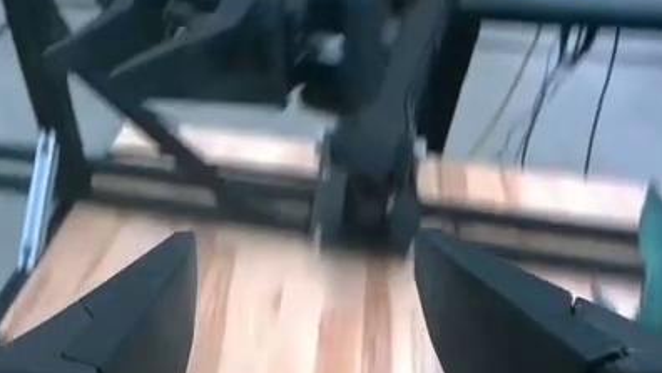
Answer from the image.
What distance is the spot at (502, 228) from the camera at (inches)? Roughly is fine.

about 27 inches

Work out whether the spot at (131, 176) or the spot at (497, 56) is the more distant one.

the spot at (497, 56)

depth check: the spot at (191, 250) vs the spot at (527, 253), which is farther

the spot at (527, 253)

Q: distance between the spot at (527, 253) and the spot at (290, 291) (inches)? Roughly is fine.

about 11 inches

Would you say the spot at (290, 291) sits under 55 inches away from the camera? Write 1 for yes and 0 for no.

1

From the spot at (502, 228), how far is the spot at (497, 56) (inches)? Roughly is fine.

about 96 inches

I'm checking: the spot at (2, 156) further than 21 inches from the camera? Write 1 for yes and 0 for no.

1

